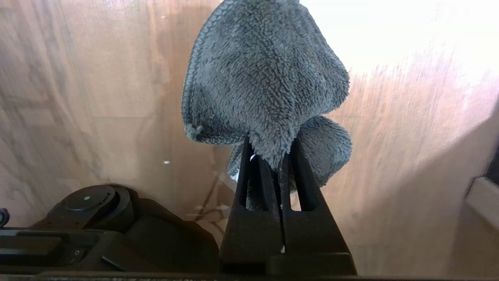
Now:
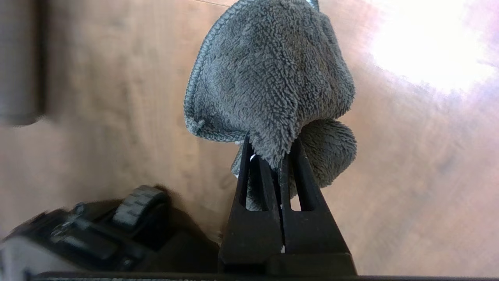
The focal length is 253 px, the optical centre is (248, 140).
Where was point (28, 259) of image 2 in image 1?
out of view
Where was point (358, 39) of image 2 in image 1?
out of view
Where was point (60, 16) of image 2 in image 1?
out of view
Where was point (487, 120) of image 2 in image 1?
out of view
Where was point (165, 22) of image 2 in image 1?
out of view
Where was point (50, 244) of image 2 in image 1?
out of view
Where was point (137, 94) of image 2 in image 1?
out of view
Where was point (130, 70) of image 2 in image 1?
out of view
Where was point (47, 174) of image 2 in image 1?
out of view
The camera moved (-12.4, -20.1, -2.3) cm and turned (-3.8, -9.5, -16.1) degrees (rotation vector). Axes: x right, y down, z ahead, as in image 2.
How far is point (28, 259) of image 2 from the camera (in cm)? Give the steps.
Same point in image 1: out of view, so can't triangulate
Estimated depth: about 44.0 cm
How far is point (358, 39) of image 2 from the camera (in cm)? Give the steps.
Same point in image 1: out of view, so can't triangulate
Estimated depth: about 35.2 cm
